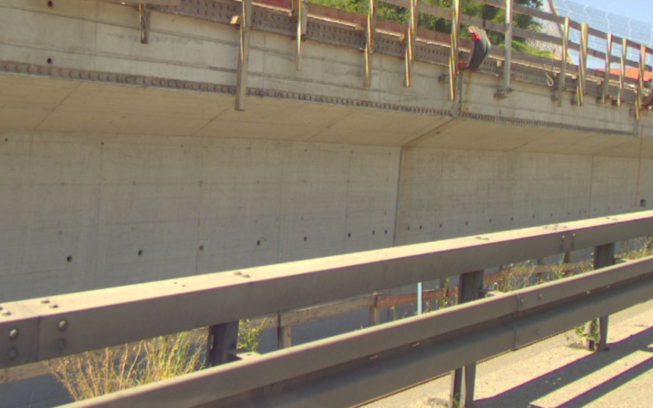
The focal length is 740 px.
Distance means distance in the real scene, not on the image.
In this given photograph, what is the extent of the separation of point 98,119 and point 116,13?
139cm

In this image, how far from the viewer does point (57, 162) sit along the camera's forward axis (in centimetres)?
844

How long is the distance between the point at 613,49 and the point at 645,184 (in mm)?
8225

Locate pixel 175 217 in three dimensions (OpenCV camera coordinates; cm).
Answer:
(-206, 19, 1003)

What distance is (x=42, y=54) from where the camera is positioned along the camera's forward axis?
7018 mm

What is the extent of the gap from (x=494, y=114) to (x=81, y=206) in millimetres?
8775

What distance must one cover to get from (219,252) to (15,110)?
157 inches

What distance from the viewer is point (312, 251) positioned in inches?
491

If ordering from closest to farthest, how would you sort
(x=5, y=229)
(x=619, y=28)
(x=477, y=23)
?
(x=5, y=229) → (x=477, y=23) → (x=619, y=28)

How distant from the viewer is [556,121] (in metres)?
17.2

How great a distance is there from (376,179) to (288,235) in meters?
2.52

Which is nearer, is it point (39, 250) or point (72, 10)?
point (72, 10)

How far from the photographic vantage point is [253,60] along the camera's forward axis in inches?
373

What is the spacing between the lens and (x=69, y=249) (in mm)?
8668

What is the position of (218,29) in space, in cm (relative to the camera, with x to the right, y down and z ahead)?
(-132, -205, 893)

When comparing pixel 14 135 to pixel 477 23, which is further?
pixel 477 23

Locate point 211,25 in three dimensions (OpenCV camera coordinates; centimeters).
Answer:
(-140, -209, 885)

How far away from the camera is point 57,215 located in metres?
8.50

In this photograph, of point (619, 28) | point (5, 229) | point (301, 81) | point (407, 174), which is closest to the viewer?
point (5, 229)

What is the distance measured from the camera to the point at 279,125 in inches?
437

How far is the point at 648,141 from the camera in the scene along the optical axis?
77.7 ft

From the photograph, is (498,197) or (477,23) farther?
(498,197)

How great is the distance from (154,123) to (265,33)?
1859 millimetres
